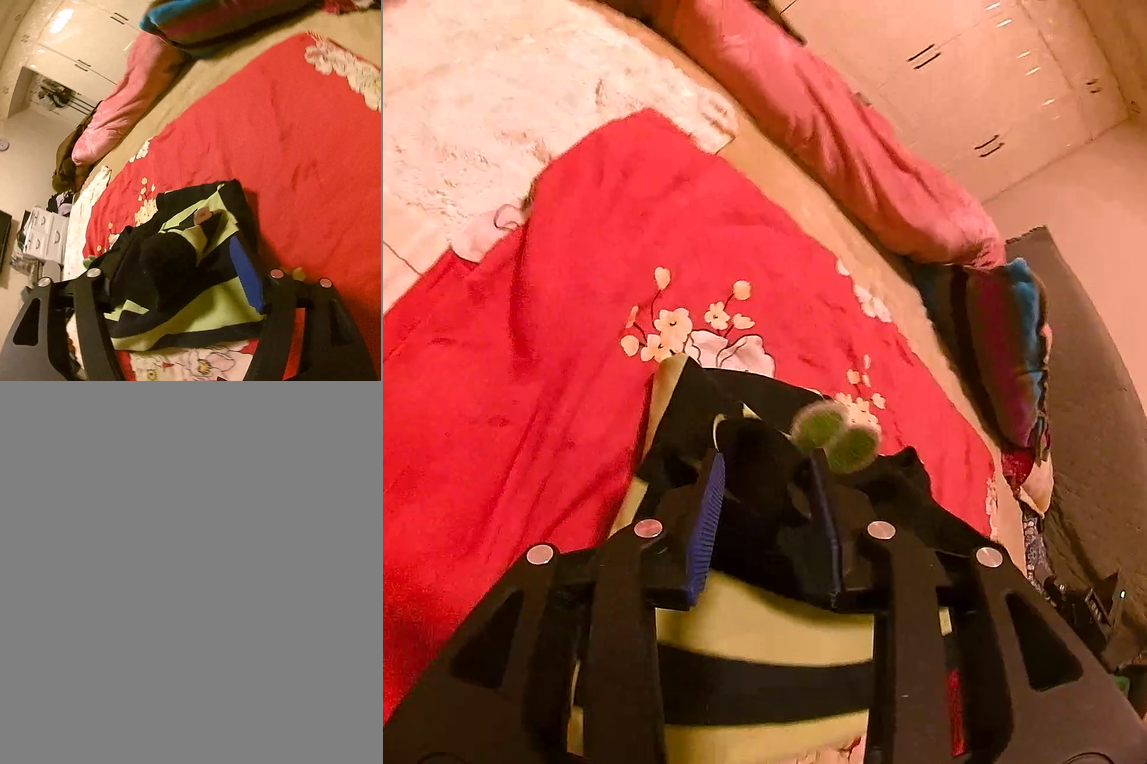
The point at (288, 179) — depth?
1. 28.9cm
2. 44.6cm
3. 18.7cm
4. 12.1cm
3
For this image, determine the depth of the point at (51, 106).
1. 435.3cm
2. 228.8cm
2
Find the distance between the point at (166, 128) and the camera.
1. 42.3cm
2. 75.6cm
1
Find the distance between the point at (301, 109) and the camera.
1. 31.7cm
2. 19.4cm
2
